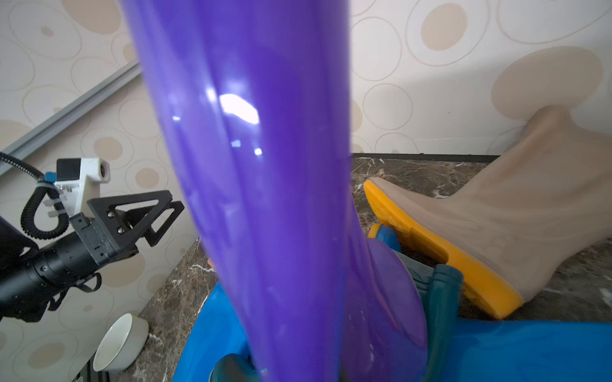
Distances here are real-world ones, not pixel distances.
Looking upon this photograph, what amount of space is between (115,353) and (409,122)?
2.804ft

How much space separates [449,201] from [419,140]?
0.197 meters

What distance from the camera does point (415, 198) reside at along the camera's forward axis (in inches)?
13.04

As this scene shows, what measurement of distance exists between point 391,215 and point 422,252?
0.217 ft

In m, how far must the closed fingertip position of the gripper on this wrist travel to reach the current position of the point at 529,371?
0.251

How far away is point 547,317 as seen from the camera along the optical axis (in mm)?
239

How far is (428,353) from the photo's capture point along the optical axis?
210 millimetres

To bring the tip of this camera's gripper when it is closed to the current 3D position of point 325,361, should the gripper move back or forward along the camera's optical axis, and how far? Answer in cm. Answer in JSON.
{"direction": "back", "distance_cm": 3.4}

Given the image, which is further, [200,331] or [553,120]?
[200,331]

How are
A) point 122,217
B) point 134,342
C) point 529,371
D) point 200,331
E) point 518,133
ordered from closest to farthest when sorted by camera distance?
1. point 529,371
2. point 122,217
3. point 518,133
4. point 200,331
5. point 134,342

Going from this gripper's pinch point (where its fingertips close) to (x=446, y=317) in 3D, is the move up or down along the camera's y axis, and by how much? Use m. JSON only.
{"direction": "down", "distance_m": 0.073}

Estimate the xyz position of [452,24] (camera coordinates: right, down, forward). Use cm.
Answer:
(20.9, -21.9, 30.3)

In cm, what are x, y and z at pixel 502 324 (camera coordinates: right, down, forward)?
(20.9, 13.3, 22.5)

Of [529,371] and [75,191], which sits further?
[75,191]

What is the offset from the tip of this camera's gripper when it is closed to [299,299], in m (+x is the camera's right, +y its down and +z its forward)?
(-0.003, -0.015, -0.020)

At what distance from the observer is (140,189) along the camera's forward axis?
62.8 centimetres

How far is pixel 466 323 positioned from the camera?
24.1 cm

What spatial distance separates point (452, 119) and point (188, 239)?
81.3 centimetres

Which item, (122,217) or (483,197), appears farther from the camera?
(483,197)

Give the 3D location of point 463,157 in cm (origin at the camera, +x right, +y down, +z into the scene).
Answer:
(31.1, -5.9, 41.8)

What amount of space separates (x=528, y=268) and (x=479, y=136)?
0.248 meters

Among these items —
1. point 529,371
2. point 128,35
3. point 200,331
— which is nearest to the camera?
point 529,371

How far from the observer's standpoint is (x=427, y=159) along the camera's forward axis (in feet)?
1.498

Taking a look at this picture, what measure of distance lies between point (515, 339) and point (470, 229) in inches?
4.66

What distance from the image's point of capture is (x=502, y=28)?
0.280 m

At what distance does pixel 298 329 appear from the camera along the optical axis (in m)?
0.072

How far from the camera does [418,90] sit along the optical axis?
1.295 feet
